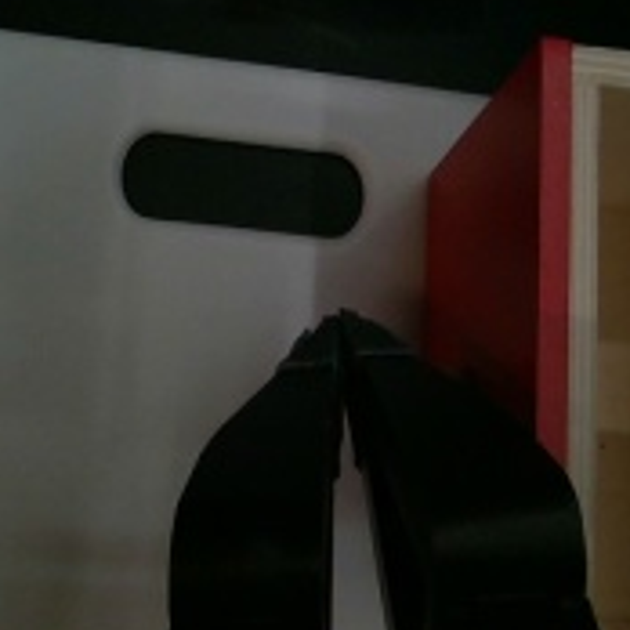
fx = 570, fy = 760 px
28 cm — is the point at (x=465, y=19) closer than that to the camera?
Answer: yep
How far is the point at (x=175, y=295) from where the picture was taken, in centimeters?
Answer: 19.7 cm
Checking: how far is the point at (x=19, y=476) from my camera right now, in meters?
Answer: 0.189 m
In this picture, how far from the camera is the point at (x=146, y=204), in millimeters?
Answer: 198 mm
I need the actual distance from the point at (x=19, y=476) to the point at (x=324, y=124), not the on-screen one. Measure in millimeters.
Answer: 138 mm
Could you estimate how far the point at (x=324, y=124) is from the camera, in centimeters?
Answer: 20.4 cm
